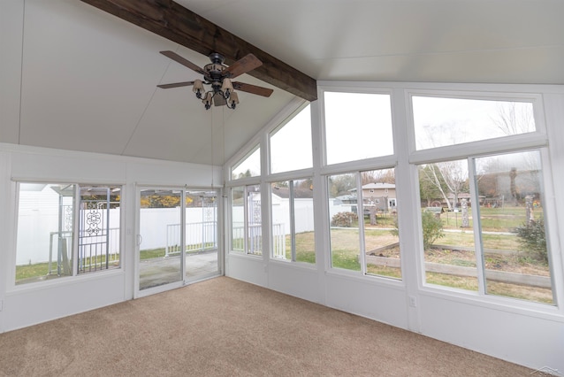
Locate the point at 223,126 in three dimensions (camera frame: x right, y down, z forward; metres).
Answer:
(-1.11, -1.16, 4.73)

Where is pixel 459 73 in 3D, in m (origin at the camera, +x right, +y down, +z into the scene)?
(1.90, -1.23, 2.68)

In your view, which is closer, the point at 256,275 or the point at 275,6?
the point at 275,6

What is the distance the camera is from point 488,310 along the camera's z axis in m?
2.65

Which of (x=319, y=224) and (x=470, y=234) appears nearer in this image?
(x=470, y=234)

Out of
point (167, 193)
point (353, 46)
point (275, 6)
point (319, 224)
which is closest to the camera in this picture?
point (275, 6)

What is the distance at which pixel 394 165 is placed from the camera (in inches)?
133

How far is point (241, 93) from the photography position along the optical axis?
162 inches

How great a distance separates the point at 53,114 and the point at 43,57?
0.94m

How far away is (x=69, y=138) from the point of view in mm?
3745

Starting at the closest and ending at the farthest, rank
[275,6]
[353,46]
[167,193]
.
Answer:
[275,6]
[353,46]
[167,193]

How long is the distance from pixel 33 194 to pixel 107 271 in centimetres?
162

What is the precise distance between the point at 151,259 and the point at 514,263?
557 cm

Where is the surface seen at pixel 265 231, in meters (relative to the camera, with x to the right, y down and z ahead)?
(-0.33, 0.86, 5.05)

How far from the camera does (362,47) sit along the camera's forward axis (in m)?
2.64

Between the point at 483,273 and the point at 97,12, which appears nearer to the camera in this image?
the point at 97,12

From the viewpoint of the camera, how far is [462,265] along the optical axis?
2944 mm

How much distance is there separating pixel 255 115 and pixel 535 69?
376 cm

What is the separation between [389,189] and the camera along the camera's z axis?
3.48 metres

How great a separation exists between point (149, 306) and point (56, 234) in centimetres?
183

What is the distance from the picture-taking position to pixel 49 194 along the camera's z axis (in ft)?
12.7

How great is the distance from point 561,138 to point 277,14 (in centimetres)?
293

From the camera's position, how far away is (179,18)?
2319mm
